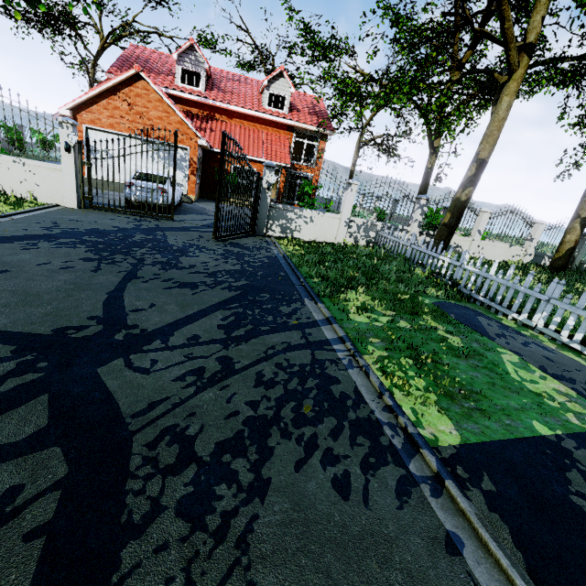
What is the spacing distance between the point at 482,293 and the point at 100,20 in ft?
131

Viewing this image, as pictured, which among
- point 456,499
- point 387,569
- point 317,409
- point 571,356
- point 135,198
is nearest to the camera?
point 387,569

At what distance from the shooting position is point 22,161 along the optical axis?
8938mm

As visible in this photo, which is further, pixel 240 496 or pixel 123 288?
pixel 123 288

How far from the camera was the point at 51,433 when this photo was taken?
6.98ft

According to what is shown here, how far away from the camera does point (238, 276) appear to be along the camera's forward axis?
6176mm

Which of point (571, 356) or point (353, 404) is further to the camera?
point (571, 356)

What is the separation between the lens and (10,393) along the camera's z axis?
238 cm

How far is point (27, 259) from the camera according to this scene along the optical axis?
4.98 meters

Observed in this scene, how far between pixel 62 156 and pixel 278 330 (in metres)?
9.60

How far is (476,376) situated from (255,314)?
10.6ft

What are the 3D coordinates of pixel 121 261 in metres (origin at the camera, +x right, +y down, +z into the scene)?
(-3.35, -0.62, 5.71)

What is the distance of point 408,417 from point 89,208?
450 inches

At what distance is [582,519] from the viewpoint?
2.23 metres

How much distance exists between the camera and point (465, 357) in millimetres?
4387

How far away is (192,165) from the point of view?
1662 centimetres

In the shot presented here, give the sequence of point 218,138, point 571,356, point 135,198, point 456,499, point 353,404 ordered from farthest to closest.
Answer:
point 218,138 → point 135,198 → point 571,356 → point 353,404 → point 456,499

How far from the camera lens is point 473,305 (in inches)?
288

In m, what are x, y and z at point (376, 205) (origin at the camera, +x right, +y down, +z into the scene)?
(8.28, -8.65, 28.97)

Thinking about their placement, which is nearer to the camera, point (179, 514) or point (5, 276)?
point (179, 514)

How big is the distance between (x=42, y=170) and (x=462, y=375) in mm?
12385

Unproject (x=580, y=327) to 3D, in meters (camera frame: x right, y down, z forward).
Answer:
(5.21, 0.62, 5.32)

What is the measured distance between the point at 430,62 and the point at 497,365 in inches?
534
